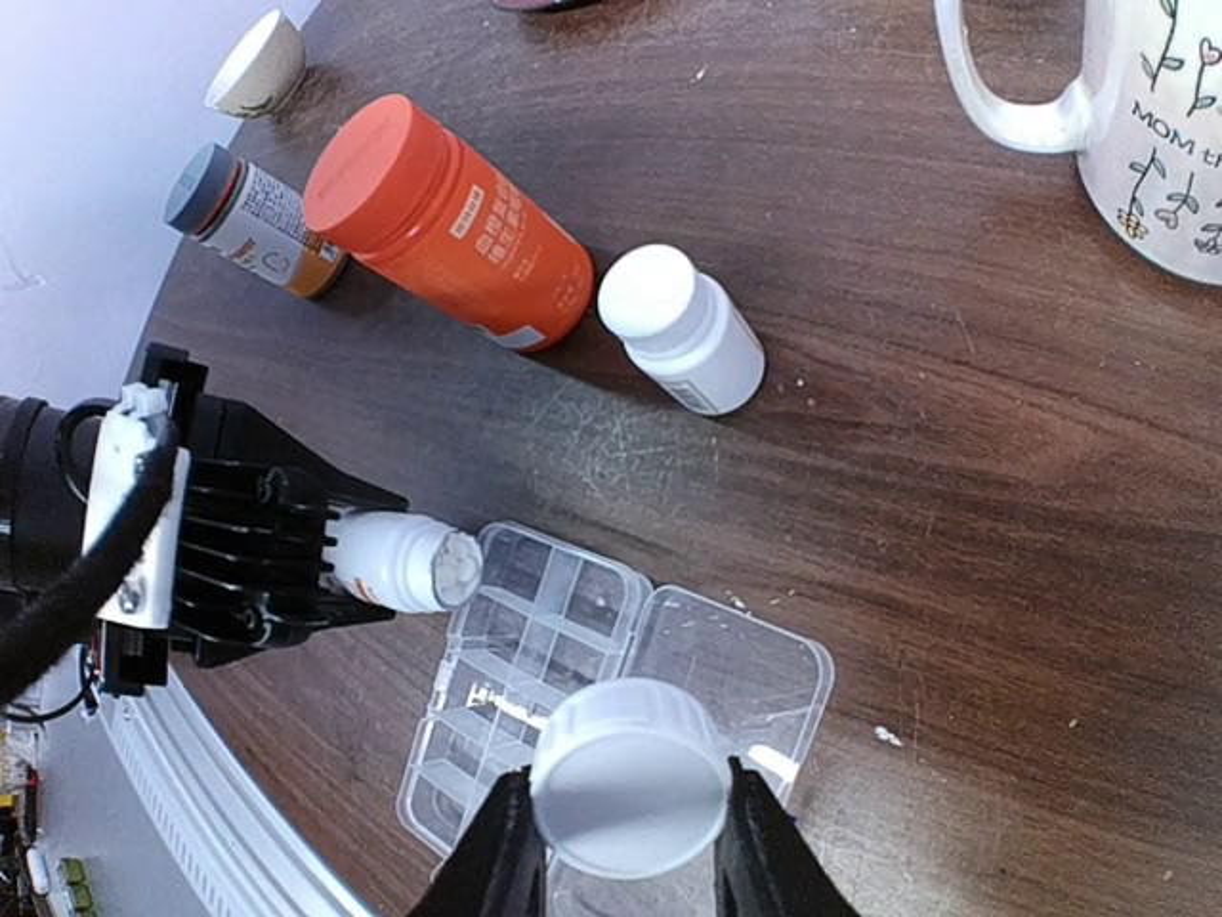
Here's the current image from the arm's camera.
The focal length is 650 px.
Which direction, right or left from the camera's perspective, does the orange bottle @ (401, 191) travel if someone pushes it directly away from the white bottle @ (680, 325)? Return JSON. -> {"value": "left"}
Would pushing the white bottle @ (680, 325) to the right, as seen from the camera, move it toward the orange bottle @ (401, 191)? Return JSON. -> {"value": "no"}
In the OpenGL convention, where the camera looks down the negative z axis, which object has a z value nearer to zero, the orange bottle @ (401, 191) or the white cap @ (631, 774)? Return JSON. -> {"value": "the white cap"}
Using a camera frame where z increases straight out from the lens, is the z value of the white bottle @ (680, 325) larger than that of the white cap @ (631, 774)? Return JSON. -> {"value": "yes"}
